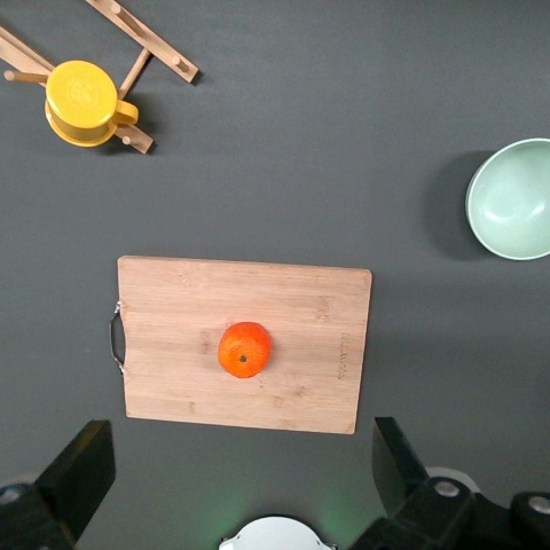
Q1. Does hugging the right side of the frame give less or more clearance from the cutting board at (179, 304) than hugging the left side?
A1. more

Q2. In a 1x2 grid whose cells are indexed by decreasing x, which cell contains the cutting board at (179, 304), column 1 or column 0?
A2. column 1

